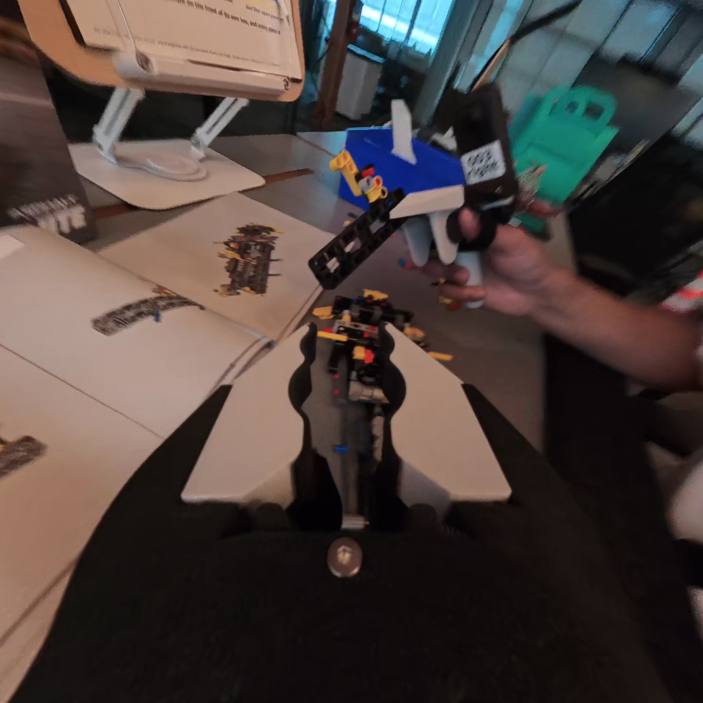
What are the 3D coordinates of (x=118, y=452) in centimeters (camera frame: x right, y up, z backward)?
(-13.4, -5.8, -16.9)

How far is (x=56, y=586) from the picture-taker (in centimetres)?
13.3

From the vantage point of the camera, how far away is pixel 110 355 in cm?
18.3

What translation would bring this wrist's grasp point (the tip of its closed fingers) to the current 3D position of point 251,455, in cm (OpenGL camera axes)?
(-2.4, -4.0, 8.2)

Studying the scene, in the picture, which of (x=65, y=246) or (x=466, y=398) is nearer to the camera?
(x=466, y=398)

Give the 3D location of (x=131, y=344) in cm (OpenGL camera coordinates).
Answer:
(-14.0, 0.5, -18.8)

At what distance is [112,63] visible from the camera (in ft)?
0.81

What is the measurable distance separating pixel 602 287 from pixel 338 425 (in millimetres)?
1114

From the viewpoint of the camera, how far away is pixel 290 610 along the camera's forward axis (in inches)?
1.72

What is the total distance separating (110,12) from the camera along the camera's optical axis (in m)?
0.23

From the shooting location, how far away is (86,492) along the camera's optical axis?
0.516 ft

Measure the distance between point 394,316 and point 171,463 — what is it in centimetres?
25.7

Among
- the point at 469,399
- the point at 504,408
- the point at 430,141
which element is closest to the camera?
the point at 469,399

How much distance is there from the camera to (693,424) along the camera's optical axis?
406mm

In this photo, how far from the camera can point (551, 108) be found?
1020 millimetres

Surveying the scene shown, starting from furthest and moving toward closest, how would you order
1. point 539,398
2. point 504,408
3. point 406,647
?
point 539,398, point 504,408, point 406,647

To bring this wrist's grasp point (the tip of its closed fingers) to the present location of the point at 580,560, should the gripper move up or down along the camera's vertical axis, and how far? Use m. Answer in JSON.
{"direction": "down", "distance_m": 0.052}

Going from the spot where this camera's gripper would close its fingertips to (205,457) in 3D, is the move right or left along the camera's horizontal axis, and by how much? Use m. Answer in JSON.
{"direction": "left", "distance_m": 0.035}

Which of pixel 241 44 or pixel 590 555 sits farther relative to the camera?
pixel 241 44

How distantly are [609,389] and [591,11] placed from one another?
763.6 centimetres

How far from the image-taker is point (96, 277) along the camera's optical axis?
0.20 m

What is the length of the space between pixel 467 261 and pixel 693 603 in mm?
298

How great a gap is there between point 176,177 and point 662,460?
751 mm

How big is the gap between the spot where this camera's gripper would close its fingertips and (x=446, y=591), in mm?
120

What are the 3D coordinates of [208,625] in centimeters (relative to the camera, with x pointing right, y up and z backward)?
(-2.0, -3.9, -4.2)

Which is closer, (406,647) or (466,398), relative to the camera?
(406,647)

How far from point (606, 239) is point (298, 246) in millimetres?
1238
